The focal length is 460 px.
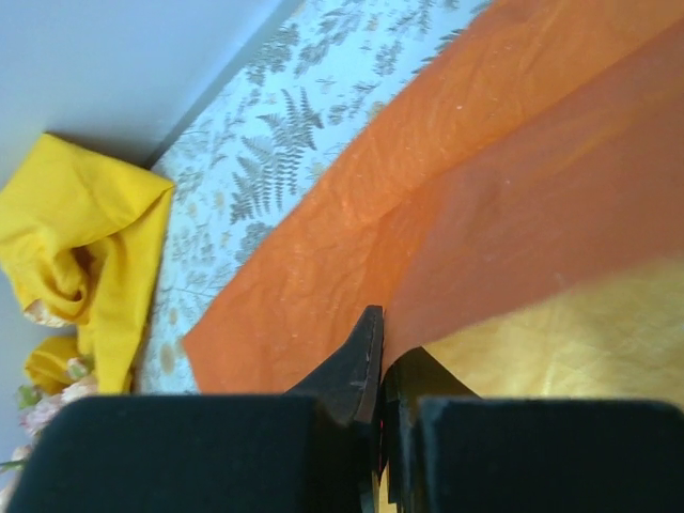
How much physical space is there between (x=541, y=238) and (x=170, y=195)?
467 millimetres

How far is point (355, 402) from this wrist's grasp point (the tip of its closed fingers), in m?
0.075

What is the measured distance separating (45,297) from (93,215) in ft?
0.467

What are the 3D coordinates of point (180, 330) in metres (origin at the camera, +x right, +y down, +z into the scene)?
(-0.187, 0.087, 0.558)

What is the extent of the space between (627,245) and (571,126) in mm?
65

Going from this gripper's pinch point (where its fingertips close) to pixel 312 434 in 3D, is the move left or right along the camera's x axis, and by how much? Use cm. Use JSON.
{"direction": "left", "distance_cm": 1.6}

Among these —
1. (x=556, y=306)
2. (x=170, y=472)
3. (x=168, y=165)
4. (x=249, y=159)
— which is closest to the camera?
(x=170, y=472)

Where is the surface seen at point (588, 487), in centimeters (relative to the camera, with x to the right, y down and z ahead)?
(1.6, 1.5, 2.8)

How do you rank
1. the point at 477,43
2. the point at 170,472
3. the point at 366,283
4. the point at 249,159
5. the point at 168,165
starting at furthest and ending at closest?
the point at 168,165 → the point at 249,159 → the point at 366,283 → the point at 477,43 → the point at 170,472

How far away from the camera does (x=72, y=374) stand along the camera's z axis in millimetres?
662

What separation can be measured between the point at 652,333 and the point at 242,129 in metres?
0.400

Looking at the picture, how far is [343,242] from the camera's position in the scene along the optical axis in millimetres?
342

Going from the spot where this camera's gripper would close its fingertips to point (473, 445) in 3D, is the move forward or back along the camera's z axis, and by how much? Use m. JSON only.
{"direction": "back", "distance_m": 0.118}

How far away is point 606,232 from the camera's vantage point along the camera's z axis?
21.1 centimetres

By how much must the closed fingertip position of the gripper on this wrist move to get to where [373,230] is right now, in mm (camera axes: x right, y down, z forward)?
(9, -38, 173)

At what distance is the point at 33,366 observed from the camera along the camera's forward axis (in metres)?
0.689

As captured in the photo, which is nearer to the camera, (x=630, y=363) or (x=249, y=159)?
(x=630, y=363)

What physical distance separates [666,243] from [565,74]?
0.320ft

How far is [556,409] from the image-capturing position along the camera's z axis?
0.103ft

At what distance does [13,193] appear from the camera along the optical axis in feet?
1.893

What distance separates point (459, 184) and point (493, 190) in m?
0.025

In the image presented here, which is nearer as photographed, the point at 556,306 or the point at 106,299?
the point at 556,306

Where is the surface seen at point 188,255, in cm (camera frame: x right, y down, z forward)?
(-17.3, 0.0, 54.4)

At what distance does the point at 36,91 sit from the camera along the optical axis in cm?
49.0

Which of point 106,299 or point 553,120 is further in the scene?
point 106,299

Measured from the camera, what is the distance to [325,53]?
15.21 inches

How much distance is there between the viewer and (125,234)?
0.620 m
